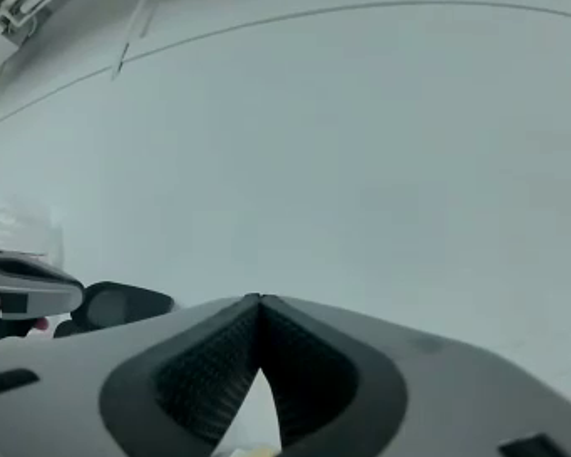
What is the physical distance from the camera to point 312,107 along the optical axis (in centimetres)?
69.7

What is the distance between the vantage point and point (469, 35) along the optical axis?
0.599 metres

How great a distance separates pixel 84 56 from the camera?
1085 mm

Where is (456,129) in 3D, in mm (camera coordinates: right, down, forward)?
(479, -252, 597)

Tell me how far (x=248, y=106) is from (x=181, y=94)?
0.308 meters

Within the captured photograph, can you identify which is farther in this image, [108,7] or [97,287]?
[108,7]

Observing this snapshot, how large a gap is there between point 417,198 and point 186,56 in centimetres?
101.5

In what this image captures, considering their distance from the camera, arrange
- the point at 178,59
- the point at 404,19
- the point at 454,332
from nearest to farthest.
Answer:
the point at 454,332 → the point at 404,19 → the point at 178,59

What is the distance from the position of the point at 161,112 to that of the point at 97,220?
49.4cm

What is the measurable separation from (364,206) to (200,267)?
485mm

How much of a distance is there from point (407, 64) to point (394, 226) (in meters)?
0.507

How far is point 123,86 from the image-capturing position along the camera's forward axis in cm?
91.4

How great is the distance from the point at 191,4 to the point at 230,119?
0.844 m

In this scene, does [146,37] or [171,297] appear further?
[146,37]

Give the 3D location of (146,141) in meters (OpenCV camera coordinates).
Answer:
(-0.527, -0.316, 0.828)

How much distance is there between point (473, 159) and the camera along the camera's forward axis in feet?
1.903

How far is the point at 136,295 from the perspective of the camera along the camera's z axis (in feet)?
2.261

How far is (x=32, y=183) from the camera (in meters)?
1.008

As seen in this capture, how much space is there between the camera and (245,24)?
0.801 metres

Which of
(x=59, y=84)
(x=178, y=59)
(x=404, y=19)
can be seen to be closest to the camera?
(x=404, y=19)

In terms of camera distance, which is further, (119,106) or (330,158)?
(119,106)

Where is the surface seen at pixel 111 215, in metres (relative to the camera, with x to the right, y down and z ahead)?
(-0.649, -0.028, 0.822)

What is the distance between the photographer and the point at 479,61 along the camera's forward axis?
58.9cm
